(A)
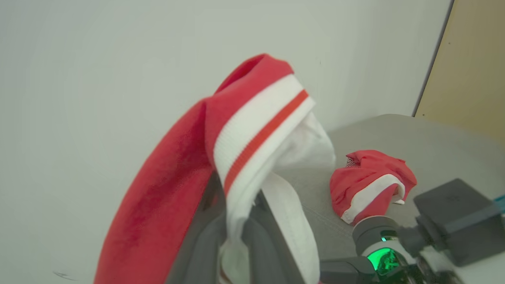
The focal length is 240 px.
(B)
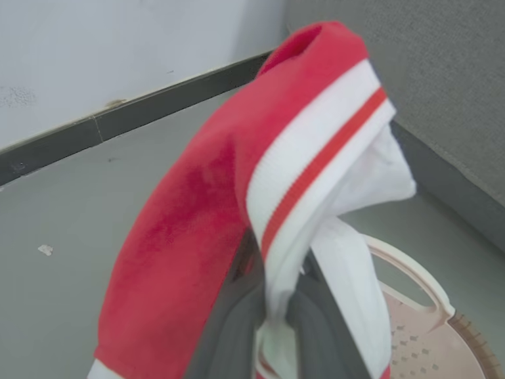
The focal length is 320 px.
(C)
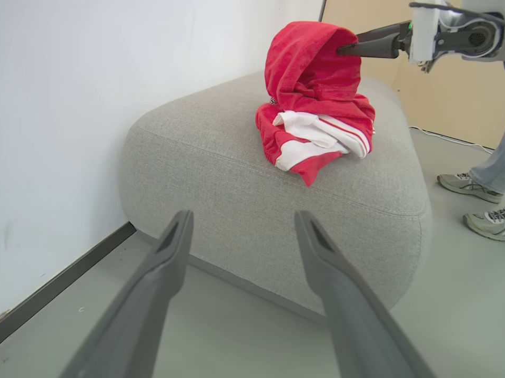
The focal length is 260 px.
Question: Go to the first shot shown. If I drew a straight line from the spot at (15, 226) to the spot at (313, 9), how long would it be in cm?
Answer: About 83.8 centimeters

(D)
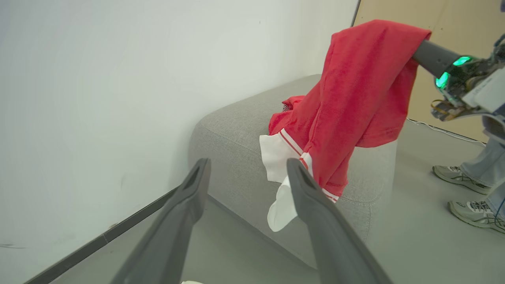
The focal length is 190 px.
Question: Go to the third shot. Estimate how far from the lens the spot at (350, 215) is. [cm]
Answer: About 34.9 centimeters

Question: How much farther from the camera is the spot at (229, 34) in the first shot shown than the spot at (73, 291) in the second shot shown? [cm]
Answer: 19.0 centimeters

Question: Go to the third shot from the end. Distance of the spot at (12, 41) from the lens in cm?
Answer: About 30.4 centimeters

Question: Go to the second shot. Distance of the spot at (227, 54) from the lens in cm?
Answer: About 49.0 centimeters

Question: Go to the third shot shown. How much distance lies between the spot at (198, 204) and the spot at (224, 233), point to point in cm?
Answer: About 6.5 centimeters

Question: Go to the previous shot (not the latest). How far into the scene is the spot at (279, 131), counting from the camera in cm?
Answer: About 35.0 centimeters

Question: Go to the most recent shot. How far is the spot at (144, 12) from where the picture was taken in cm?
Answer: About 38.7 centimeters

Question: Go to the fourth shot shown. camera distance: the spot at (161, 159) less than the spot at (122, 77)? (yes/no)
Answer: No

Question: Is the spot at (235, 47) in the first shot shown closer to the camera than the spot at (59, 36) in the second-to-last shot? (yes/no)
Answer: No

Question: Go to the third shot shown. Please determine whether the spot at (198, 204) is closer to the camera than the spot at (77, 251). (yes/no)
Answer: Yes

